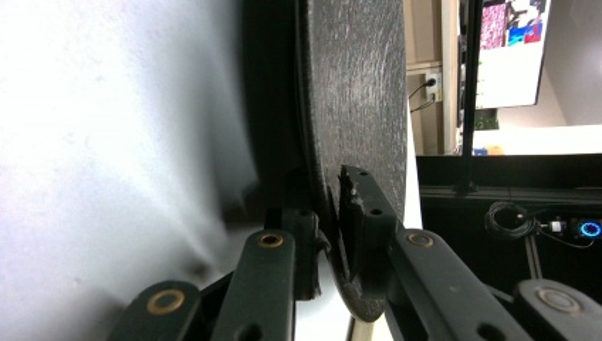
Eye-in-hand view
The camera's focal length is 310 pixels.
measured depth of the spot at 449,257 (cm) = 6.4
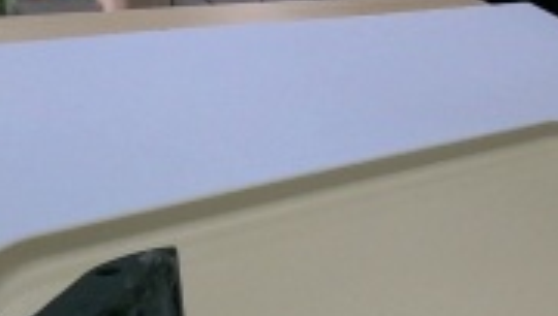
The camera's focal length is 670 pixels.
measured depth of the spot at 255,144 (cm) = 38.4
